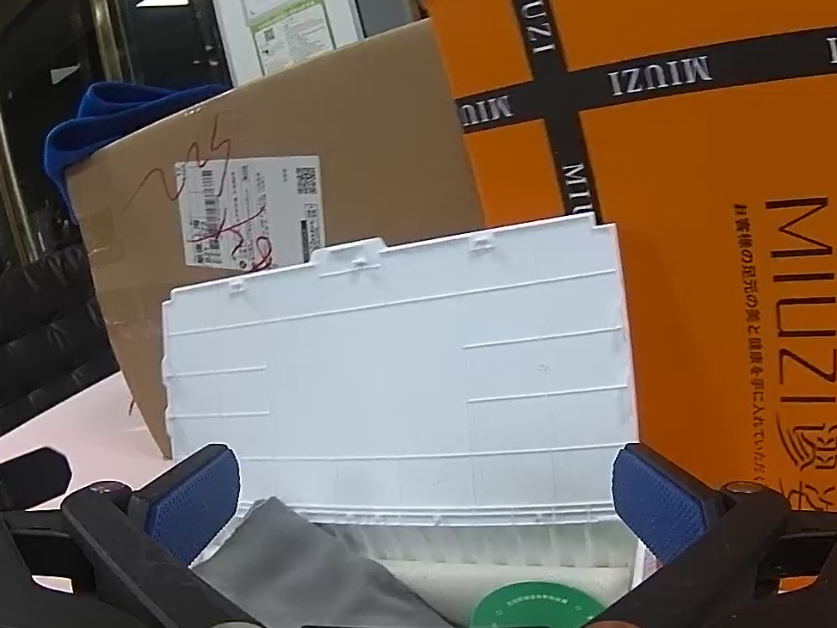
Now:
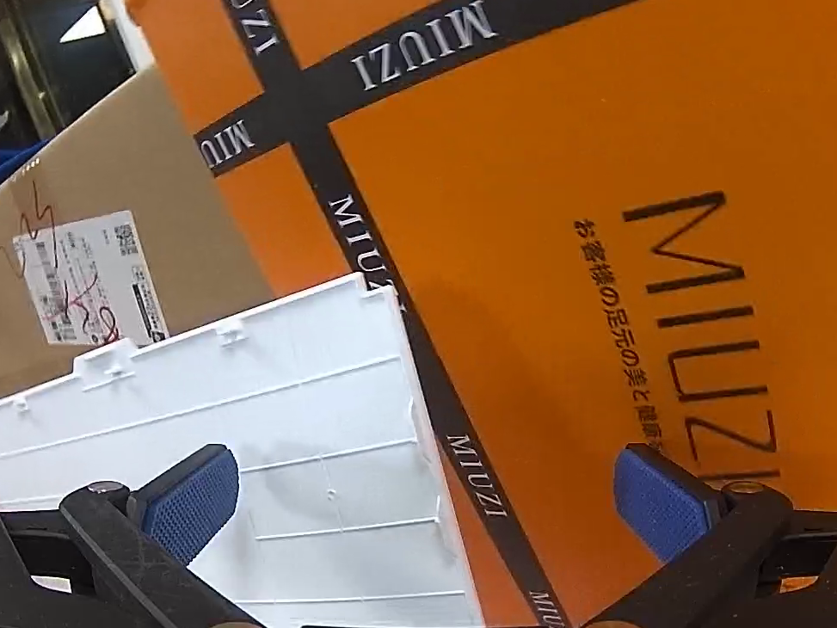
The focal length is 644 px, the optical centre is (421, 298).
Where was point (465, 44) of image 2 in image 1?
[690, 80]
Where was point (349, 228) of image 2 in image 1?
[574, 186]
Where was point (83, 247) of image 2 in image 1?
[257, 180]
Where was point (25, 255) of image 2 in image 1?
[185, 180]
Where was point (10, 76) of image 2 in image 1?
[90, 29]
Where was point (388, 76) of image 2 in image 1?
[632, 90]
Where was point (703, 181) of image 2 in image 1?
[817, 190]
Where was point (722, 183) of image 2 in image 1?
[828, 193]
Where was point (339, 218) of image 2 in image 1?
[567, 178]
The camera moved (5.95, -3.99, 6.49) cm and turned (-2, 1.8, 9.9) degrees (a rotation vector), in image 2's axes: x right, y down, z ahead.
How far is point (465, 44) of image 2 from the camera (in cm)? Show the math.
Match in image 1: (690, 80)
Lens distortion: too large to triangulate
Depth ≈ 12.5 cm
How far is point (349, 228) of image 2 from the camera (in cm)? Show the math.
Match in image 1: (574, 186)
Lens distortion: small
With the camera's turn undone = (574, 186) rotated by (2, -1.8, -9.9) degrees = (530, 141)
Shift in x = 530 - 349 = 181 px
Pixels from centre = 530 - 421 = 109 px
Depth = (focal length × move right - pixels from centre × move ahead) / shift = (644 × 5.95 - 109 × 6.49) / 181 = (3831.8 - 707.41) / 181 = 3124.39 / 181 = 17.3 cm
